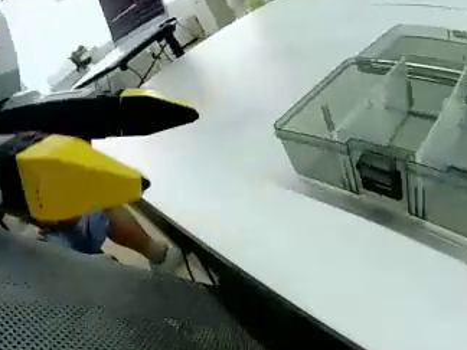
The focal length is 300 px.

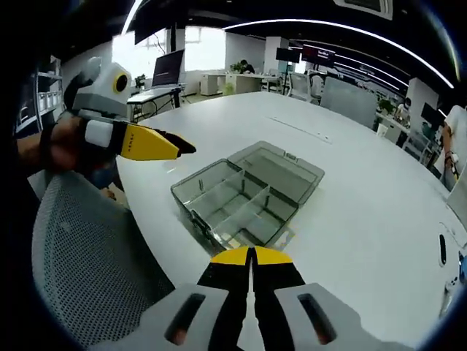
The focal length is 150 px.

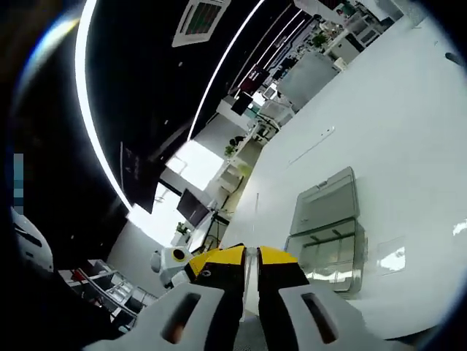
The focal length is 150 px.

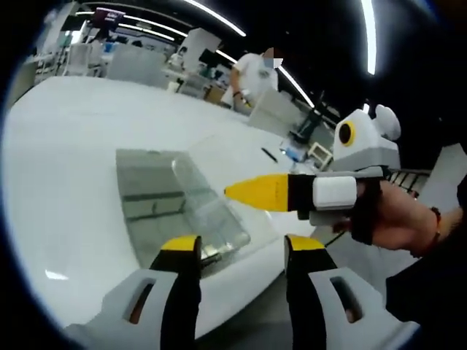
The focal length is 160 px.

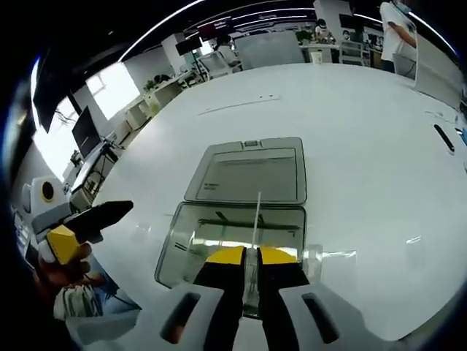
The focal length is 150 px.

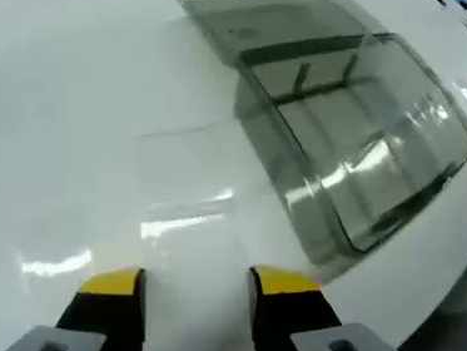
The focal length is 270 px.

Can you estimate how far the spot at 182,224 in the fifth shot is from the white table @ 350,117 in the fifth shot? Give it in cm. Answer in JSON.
{"result_cm": 40.7}

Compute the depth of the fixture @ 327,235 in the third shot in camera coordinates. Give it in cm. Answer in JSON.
{"result_cm": 24.8}

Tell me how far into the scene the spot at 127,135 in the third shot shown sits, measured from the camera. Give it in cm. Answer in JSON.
{"result_cm": 232.3}

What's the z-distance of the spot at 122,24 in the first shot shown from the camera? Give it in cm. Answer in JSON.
{"result_cm": 89.4}

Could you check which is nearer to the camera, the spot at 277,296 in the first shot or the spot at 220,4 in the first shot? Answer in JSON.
{"result": "spot at 277,296 in the first shot"}

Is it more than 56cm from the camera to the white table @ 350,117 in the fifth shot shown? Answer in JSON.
{"result": false}

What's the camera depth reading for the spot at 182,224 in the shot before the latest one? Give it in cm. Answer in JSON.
{"result_cm": 19.5}

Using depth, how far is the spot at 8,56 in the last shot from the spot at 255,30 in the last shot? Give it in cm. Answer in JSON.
{"result_cm": 25.1}

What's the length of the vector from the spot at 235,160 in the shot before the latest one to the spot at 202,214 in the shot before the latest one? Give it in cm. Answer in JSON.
{"result_cm": 10.3}

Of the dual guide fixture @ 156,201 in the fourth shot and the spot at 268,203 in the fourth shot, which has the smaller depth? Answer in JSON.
{"result": "spot at 268,203 in the fourth shot"}

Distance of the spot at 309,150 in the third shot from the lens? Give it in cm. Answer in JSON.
{"result_cm": 56.4}

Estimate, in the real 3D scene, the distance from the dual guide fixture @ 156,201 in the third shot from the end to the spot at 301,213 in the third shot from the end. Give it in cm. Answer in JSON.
{"result_cm": 19.5}

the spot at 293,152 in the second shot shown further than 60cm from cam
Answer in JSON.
{"result": false}

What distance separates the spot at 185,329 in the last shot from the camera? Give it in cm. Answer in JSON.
{"result_cm": 11.8}

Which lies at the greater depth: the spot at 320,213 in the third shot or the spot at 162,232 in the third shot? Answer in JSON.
{"result": "spot at 162,232 in the third shot"}

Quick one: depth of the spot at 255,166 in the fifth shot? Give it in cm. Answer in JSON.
{"result_cm": 24.1}

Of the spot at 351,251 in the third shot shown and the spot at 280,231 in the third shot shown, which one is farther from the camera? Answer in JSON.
{"result": "spot at 280,231 in the third shot shown"}

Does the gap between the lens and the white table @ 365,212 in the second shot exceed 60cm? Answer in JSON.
{"result": false}

